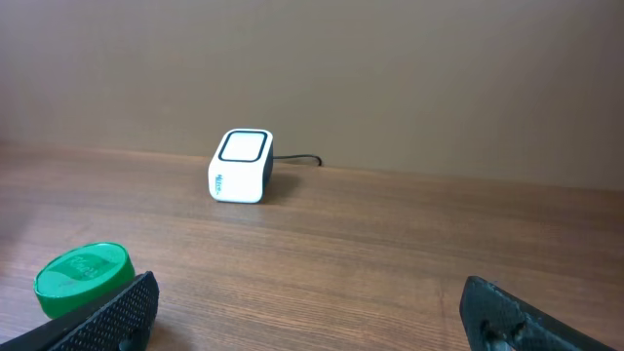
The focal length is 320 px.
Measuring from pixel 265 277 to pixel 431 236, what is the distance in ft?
0.757

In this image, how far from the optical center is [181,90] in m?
0.641

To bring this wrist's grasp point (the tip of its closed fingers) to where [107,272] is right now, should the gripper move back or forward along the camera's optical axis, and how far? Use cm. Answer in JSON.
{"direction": "forward", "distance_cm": 15.5}

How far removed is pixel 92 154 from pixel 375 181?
2.069ft

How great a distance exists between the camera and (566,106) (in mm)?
511

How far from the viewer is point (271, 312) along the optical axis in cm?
31.8

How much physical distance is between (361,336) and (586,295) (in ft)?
0.834

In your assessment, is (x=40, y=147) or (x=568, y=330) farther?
(x=40, y=147)

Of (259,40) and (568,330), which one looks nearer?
(568,330)

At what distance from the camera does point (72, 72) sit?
0.677m

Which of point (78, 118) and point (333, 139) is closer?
point (333, 139)

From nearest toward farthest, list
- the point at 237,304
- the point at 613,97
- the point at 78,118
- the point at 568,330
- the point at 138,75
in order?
1. the point at 568,330
2. the point at 237,304
3. the point at 613,97
4. the point at 138,75
5. the point at 78,118

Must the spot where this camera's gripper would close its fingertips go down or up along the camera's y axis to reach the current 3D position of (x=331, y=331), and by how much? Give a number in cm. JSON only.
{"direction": "down", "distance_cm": 11.3}

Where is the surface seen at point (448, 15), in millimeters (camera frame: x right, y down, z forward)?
(219, -249, 490)

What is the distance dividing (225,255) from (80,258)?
0.533ft

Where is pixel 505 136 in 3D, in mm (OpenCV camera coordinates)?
(344, -67, 550)

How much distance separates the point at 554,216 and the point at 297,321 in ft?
1.395

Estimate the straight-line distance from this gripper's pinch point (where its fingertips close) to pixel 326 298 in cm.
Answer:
25.9

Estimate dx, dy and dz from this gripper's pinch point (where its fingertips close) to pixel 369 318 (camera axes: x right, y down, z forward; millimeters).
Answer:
(59, 108, 217)

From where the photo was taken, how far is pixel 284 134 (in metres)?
0.637

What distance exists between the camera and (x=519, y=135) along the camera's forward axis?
1.790 feet

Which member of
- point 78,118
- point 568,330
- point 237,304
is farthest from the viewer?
point 78,118

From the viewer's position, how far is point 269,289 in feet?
1.138

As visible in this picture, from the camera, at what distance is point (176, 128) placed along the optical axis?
684 mm

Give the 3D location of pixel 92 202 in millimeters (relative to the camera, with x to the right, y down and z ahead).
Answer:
(-360, 46, 520)

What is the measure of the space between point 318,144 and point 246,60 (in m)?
0.209

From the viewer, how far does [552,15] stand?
18.22 inches
